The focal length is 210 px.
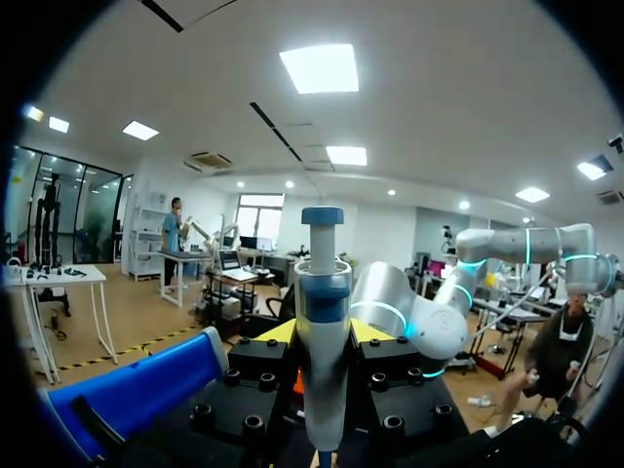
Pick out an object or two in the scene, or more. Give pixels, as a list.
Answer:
- pipette [322, 332]

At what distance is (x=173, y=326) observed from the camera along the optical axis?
1.834 meters

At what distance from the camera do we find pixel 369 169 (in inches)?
138.61

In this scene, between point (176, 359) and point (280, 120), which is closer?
point (176, 359)

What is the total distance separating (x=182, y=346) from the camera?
19.1 cm

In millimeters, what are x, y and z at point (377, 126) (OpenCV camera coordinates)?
(657, -1405, 2123)

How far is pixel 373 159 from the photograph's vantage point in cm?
307.4

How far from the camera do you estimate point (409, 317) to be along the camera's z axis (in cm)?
28.6

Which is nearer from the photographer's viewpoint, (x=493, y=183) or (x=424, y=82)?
(x=424, y=82)

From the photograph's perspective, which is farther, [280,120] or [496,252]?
[280,120]

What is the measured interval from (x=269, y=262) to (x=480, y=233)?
5.338 m

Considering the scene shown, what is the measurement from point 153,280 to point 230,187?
3.372 meters

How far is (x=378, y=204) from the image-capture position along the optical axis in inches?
205.99

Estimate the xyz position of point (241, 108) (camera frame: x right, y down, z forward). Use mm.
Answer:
(-946, -1574, 1896)

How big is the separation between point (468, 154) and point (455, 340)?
297.4 centimetres

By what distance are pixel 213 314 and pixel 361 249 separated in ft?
12.879

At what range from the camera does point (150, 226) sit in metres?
3.298

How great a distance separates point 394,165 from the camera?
10.347ft
